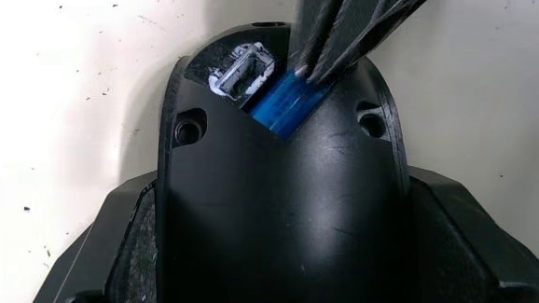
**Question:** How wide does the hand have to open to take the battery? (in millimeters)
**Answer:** 14 millimeters

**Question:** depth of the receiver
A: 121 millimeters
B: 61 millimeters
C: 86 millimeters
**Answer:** C: 86 millimeters

